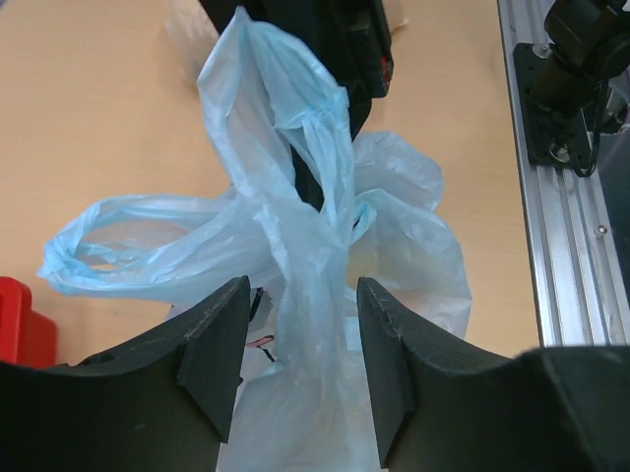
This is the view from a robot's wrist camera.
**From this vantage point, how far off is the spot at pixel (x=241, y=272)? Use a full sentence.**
The scene depth at the spot at pixel (x=241, y=272) is 16.1cm.

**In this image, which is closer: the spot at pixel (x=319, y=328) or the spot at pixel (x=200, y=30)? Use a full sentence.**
Between the spot at pixel (x=319, y=328) and the spot at pixel (x=200, y=30), the one more in the foreground is the spot at pixel (x=319, y=328).

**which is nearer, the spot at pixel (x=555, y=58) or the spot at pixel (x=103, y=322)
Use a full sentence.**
Comparing the spot at pixel (x=555, y=58) and the spot at pixel (x=103, y=322), the smaller distance from the camera belongs to the spot at pixel (x=103, y=322).

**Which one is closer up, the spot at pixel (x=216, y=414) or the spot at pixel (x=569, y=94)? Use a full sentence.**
Looking at the spot at pixel (x=216, y=414) and the spot at pixel (x=569, y=94), what sits nearer the lens is the spot at pixel (x=216, y=414).

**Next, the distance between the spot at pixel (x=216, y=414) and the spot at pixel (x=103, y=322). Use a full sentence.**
The spot at pixel (x=103, y=322) lies at a distance from the spot at pixel (x=216, y=414) of about 30.7cm.

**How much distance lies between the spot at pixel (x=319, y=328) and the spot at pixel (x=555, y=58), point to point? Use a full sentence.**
The actual distance between the spot at pixel (x=319, y=328) and the spot at pixel (x=555, y=58) is close to 44.4cm.

